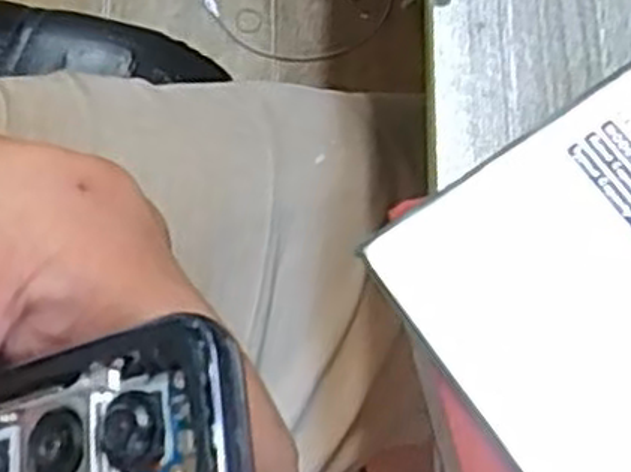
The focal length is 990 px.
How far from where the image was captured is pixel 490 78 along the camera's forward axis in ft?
0.753

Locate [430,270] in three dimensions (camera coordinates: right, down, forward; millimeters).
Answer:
(20, 6, 174)

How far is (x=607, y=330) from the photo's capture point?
0.558 feet

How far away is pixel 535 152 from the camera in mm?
178

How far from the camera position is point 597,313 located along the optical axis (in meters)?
0.171

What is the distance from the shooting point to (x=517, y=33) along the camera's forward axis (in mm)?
233

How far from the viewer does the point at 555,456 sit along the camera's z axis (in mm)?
165

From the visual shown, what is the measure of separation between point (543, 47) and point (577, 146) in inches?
2.41

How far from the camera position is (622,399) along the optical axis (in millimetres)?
167

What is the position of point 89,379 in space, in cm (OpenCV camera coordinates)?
(-3.1, 2.0, 13.9)

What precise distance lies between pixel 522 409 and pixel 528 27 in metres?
0.103

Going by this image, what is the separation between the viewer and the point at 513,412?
0.167 meters

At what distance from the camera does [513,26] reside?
0.233 m

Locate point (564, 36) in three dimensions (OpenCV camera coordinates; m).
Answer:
(0.059, -0.047, 0.232)

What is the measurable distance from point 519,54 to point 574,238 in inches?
2.82
